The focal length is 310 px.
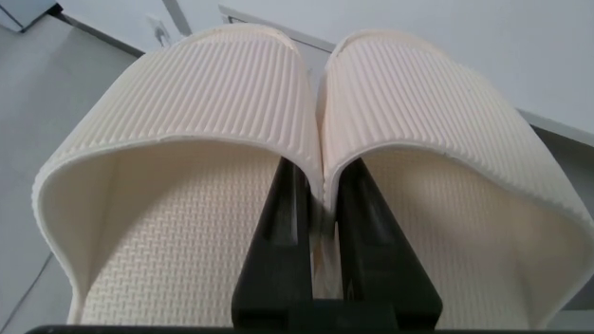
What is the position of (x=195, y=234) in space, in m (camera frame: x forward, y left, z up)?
(0.181, 0.060, -0.040)

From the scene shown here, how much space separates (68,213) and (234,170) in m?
0.093

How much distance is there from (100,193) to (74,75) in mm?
1892

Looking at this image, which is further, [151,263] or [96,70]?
[96,70]

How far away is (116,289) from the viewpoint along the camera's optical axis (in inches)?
6.60

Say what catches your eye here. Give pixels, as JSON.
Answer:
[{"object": "cream slippers", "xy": [213, 102]}]

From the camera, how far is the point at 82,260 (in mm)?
169

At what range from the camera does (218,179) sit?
202 mm

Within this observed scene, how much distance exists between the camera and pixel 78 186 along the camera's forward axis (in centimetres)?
16.3

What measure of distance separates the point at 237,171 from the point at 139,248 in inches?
2.92

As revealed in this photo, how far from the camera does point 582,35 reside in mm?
293

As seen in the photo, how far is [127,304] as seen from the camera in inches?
6.37

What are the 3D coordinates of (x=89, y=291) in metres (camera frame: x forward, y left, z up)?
(0.168, 0.114, -0.069)

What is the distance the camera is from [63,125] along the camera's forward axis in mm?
1511

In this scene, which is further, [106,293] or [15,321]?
[15,321]

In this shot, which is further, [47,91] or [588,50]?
[47,91]

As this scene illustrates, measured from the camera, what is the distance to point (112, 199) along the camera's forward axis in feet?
0.613

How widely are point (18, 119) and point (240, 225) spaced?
1978mm
